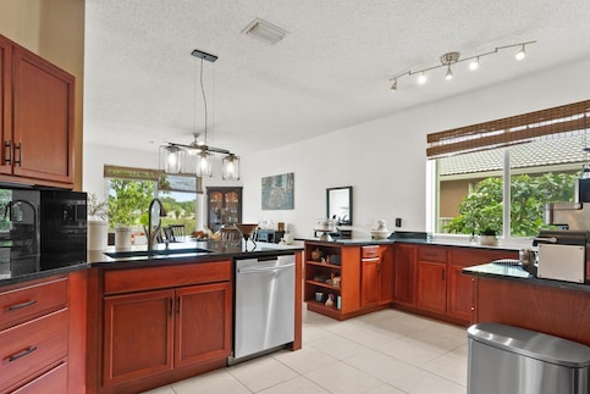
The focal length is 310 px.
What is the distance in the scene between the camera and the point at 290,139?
645 centimetres

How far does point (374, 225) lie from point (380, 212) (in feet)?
0.71

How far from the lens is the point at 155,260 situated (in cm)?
191

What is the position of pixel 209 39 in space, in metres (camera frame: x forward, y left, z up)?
(2.79, 0.78, 1.39)

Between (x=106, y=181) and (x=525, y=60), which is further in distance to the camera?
(x=106, y=181)

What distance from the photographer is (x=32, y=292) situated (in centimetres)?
137

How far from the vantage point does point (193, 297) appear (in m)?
2.08

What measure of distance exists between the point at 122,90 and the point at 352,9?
9.57 feet

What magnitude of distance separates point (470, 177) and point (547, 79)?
125 cm

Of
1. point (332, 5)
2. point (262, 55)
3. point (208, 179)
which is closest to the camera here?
point (332, 5)

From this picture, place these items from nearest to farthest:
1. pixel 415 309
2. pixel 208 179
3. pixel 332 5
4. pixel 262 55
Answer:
pixel 332 5
pixel 262 55
pixel 415 309
pixel 208 179

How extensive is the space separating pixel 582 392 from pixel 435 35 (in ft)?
8.80

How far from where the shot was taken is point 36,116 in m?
1.73

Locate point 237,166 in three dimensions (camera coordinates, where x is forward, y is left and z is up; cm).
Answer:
(333, 64, 32)

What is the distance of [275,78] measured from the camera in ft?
12.0

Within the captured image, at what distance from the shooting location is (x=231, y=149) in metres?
7.16

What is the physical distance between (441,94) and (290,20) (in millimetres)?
2531

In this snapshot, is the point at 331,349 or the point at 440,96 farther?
the point at 440,96

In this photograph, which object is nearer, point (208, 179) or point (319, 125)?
point (319, 125)

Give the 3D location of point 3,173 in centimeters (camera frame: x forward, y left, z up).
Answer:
(153, 158, 12)

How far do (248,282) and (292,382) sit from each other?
79 centimetres

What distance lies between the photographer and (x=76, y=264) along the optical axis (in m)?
1.62

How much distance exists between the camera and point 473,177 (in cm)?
432
